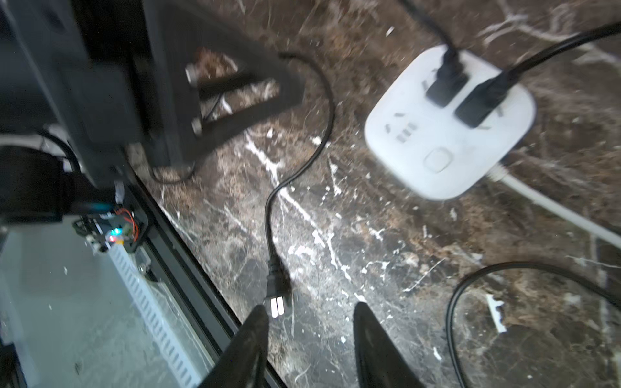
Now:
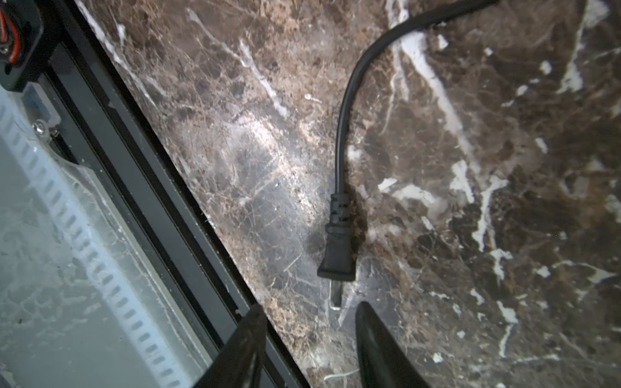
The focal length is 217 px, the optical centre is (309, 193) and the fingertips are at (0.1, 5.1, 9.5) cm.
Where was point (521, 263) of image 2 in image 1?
[354, 269]
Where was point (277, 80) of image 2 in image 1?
[240, 217]
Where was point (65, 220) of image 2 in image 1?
[150, 318]
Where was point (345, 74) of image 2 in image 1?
[263, 208]
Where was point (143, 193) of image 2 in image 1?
[189, 288]
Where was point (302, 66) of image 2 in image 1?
[248, 209]
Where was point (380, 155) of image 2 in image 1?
[285, 237]
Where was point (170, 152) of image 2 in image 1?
[201, 262]
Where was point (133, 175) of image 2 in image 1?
[184, 280]
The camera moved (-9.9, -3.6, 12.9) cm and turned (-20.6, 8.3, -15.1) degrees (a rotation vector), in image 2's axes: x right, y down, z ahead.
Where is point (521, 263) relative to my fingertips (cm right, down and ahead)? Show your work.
Same point in image 1: (354, 269)
Lens distortion: small
Corrected for the turn = (354, 269) rotated by (20.6, -8.3, 15.1) degrees = (310, 193)
Parallax in x = 310 − 521 = -211 px
Pixels from centre = 310 − 309 = 1 px
Depth = (focal length × move right − pixels from centre × move ahead) ÷ parallax = (217 × (-9.9) − 1 × 12.9) ÷ (-211) = (-2148.3 − 12.9) ÷ (-211) = -2161.2 ÷ (-211) = 10.2 cm
Right of the camera ≈ 10.0 cm
Down from the camera ≈ 3.1 cm
From the fingertips = (right, down, depth) − fingertips = (10.0, 3.1, 10.2) − (0.1, 5.1, 9.5) = (9.9, -2.0, 0.7) cm
Between the fingers? no
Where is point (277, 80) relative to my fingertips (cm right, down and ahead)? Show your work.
Same point in image 1: (240, 217)
Lens distortion: small
Corrected for the turn = (240, 217) rotated by (20.6, -8.3, 15.1) degrees = (206, 112)
Parallax in x = 206 − 277 = -71 px
Pixels from centre = 206 − 309 = -103 px
Depth = (focal length × move right − pixels from centre × move ahead) ÷ parallax = (217 × (-9.9) − (-103) × 12.9) ÷ (-71) = (-2148.3 − (-1328.7)) ÷ (-71) = -819.6 ÷ (-71) = 11.5 cm
Right of the camera ≈ -1.7 cm
Down from the camera ≈ -5.5 cm
From the fingertips = (right, down, depth) − fingertips = (-1.7, -5.5, 11.5) − (0.1, 5.1, 9.5) = (-1.8, -10.6, 2.0) cm
Between the fingers? no
